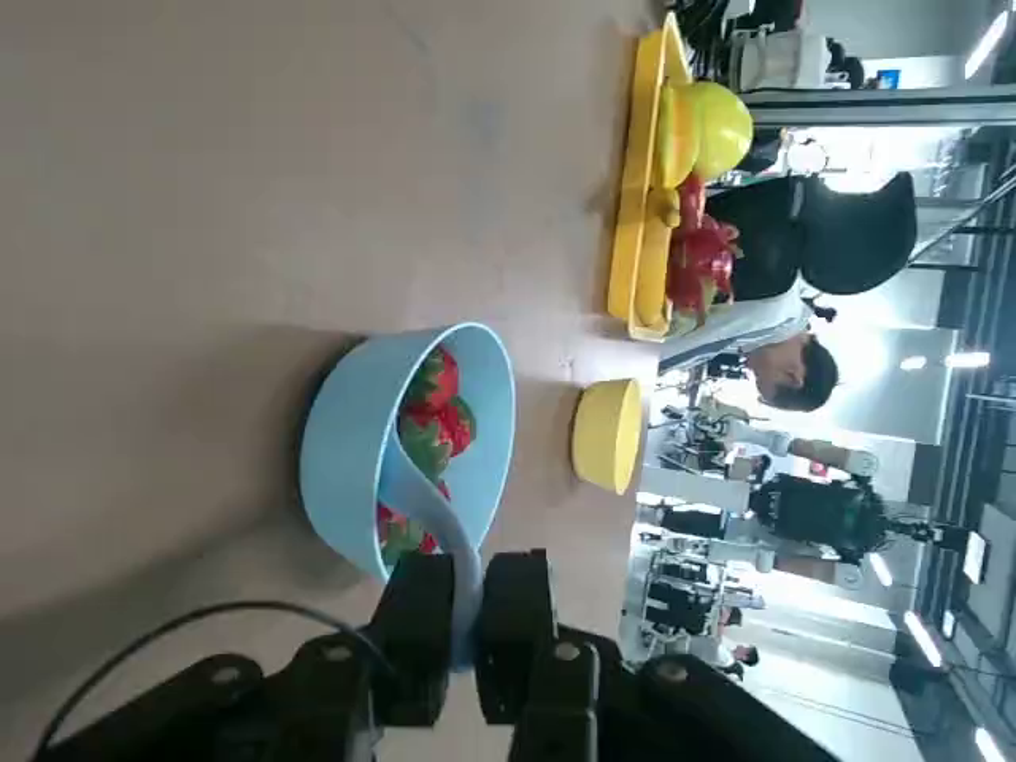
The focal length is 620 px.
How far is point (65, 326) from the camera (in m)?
0.155
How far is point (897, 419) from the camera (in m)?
6.067
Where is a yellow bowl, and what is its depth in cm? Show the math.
Position in the image: (608, 416)
Opposite edges: (597, 485), (616, 382)
Apparent span = √((616 - 597)² + (485 - 382)²) = 105 px
Physical span ≈ 10.0 cm
Depth = focal length · physical span / apparent span = 620 · 10.0 / 105 = 59.0 cm
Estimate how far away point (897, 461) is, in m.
6.124
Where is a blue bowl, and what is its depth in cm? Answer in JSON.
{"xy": [351, 435], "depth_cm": 21.9}
